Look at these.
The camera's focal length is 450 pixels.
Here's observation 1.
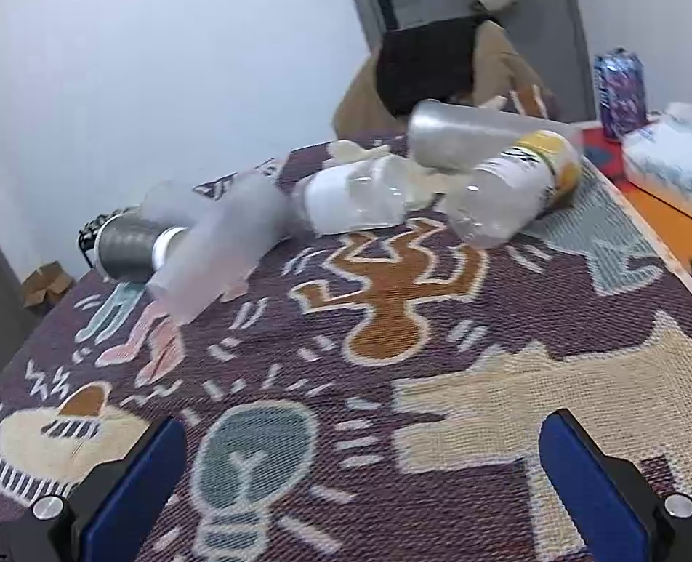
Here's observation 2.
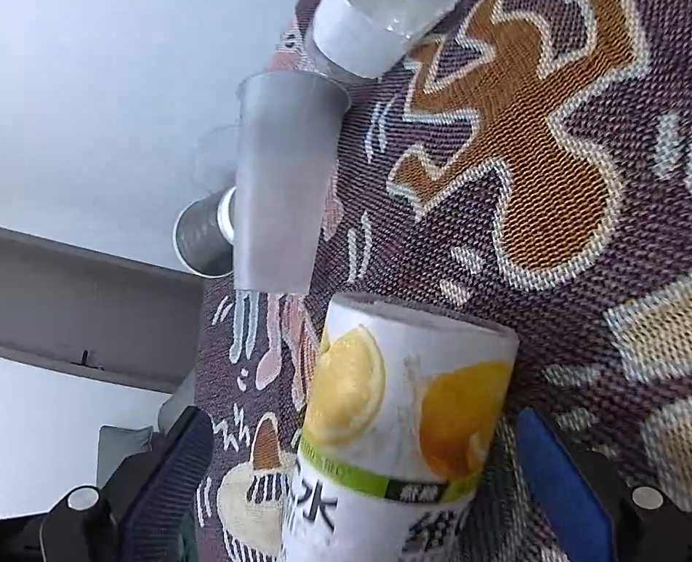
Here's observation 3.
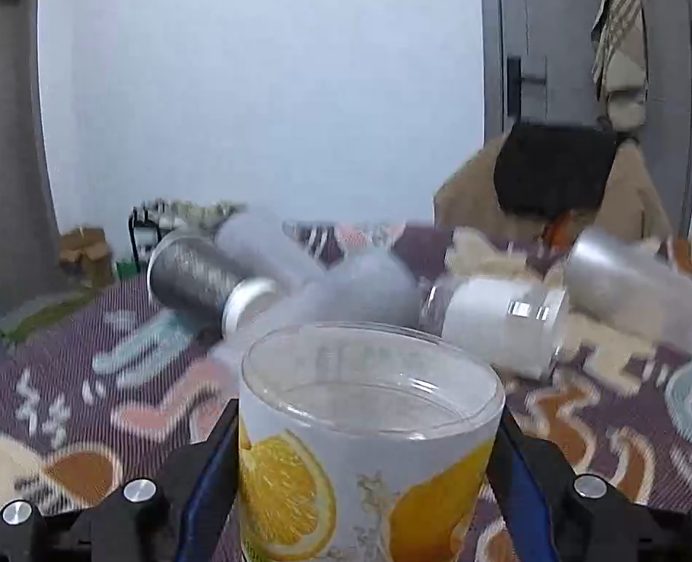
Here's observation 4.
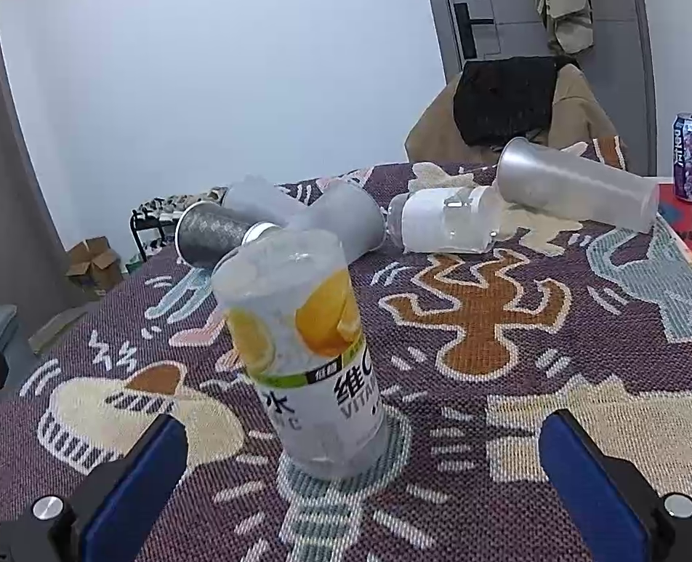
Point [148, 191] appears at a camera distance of 88.9 inches.
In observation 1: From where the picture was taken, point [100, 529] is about 2.6 inches away.
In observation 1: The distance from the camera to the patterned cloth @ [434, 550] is 6.5 inches.
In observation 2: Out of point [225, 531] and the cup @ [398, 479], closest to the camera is the cup @ [398, 479].
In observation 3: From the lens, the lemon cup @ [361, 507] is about 2.9 inches away.
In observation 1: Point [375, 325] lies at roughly 12.2 inches from the camera.
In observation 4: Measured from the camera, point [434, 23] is 61.1 inches away.
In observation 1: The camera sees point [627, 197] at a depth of 14.1 inches.
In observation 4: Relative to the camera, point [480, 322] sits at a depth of 13.4 inches.
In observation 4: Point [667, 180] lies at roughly 20.9 inches from the camera.
